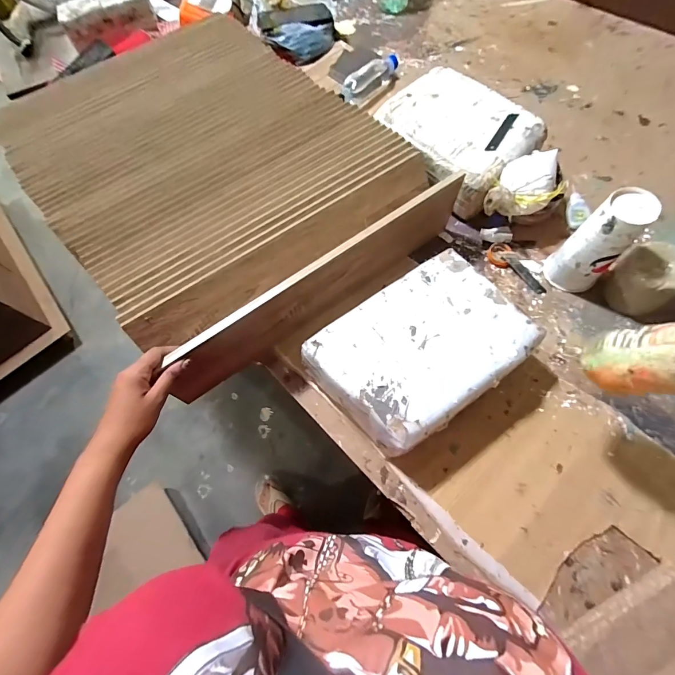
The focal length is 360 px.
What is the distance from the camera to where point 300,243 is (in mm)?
577

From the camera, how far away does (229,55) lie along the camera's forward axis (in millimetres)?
747

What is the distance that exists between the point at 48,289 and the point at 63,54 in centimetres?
103.5

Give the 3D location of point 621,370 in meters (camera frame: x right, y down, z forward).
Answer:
(0.290, 0.034, 0.370)

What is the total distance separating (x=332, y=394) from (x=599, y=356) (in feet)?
1.066

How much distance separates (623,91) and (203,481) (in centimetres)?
170.2

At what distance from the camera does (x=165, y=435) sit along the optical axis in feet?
5.070

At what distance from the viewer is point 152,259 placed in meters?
0.556

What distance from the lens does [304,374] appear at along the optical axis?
1.885ft

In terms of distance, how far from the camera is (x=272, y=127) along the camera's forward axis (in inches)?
26.13

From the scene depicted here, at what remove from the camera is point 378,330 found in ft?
1.632

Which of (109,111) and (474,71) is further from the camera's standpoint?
(474,71)

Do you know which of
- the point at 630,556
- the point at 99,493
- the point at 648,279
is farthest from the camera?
the point at 648,279

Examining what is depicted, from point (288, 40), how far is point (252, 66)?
0.630 feet

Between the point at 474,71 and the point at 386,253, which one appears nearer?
the point at 386,253

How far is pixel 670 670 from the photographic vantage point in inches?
15.45

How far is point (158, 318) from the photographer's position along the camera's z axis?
1.707 ft

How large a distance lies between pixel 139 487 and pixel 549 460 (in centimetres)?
152.0

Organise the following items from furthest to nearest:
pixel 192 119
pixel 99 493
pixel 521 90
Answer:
pixel 521 90, pixel 192 119, pixel 99 493

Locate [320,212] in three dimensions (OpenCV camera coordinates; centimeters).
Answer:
(-2.8, -20.3, 57.6)

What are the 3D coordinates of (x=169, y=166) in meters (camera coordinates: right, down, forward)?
(-0.297, -0.300, 0.622)

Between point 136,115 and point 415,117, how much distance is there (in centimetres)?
53.0

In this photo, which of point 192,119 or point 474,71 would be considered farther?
point 474,71
